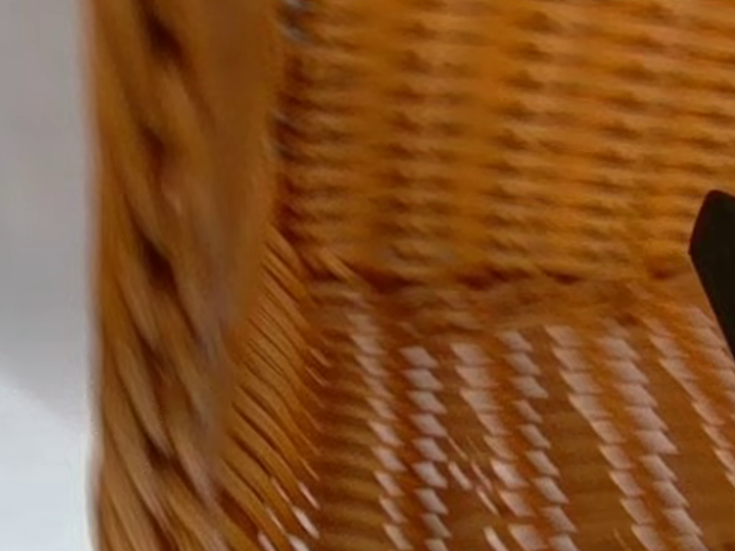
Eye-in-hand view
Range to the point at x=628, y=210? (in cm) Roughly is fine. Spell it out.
Twenty-three centimetres
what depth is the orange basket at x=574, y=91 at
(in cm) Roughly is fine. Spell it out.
Twenty-one centimetres
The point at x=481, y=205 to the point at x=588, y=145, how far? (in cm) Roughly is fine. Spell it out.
Three centimetres
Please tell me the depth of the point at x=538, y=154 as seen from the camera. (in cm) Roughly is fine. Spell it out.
Twenty-one centimetres
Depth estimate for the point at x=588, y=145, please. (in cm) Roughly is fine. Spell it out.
Twenty-one centimetres
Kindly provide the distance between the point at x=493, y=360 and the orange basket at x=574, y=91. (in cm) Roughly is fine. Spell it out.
Six centimetres
